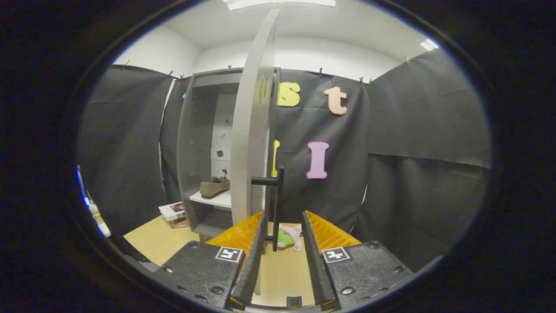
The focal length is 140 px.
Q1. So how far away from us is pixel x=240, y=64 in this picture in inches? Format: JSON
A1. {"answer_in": 40.8}

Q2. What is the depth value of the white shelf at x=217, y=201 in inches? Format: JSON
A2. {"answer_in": 21.3}

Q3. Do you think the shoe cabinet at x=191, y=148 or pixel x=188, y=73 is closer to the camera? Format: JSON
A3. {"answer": "shoe cabinet at x=191, y=148"}

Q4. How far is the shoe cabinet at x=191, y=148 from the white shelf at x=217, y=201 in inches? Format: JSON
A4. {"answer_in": 12.1}

